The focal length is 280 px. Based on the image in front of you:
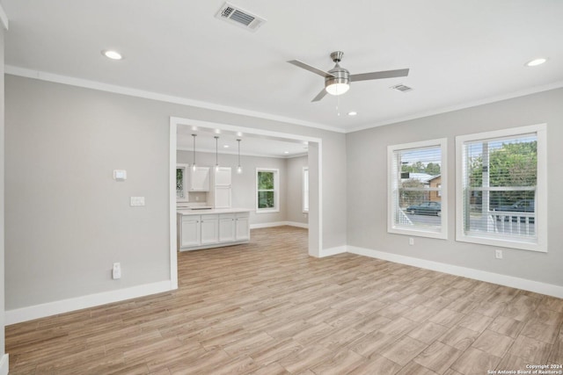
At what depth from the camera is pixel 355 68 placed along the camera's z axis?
9.84 ft

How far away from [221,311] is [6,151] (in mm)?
2853

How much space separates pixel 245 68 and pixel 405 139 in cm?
341

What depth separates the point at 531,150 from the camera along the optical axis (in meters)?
3.77

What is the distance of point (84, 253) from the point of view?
10.7 feet

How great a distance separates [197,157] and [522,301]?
802 cm

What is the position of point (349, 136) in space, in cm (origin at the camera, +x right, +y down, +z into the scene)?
(149, -111, 605)

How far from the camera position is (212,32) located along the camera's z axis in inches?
92.1

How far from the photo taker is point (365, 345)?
2479mm

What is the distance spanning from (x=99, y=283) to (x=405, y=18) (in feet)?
13.8

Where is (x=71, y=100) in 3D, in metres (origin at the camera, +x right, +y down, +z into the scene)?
(-2.47, -1.02, 3.25)

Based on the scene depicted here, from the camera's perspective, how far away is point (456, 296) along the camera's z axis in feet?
11.7

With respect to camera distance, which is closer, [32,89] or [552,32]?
[552,32]

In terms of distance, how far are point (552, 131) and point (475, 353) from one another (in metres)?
3.04

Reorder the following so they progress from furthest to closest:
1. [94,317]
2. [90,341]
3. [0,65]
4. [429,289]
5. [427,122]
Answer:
[427,122] > [429,289] > [94,317] > [90,341] > [0,65]

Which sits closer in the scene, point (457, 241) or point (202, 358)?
point (202, 358)

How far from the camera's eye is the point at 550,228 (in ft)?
11.7

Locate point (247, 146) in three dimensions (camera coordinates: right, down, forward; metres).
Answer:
(-1.00, -1.22, 8.15)

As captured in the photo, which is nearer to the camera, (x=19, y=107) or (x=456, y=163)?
(x=19, y=107)

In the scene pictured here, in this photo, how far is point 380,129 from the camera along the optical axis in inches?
216

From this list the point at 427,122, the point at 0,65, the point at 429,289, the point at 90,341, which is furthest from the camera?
the point at 427,122

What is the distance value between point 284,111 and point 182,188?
199 inches

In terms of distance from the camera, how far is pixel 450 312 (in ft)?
10.2
